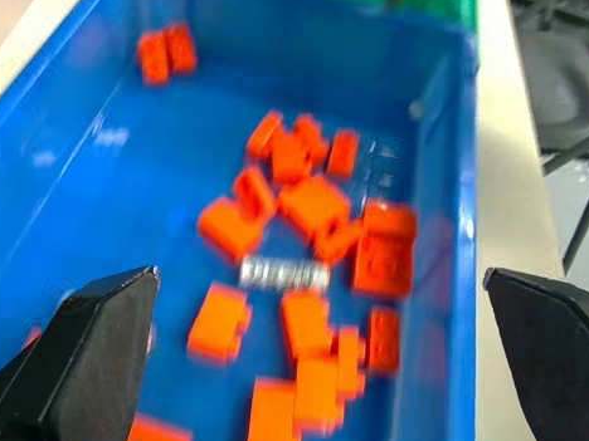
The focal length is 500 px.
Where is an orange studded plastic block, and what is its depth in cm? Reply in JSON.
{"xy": [223, 319], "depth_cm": 22.5}
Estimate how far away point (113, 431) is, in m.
0.075
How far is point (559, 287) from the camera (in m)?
0.082
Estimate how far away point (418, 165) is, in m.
0.296
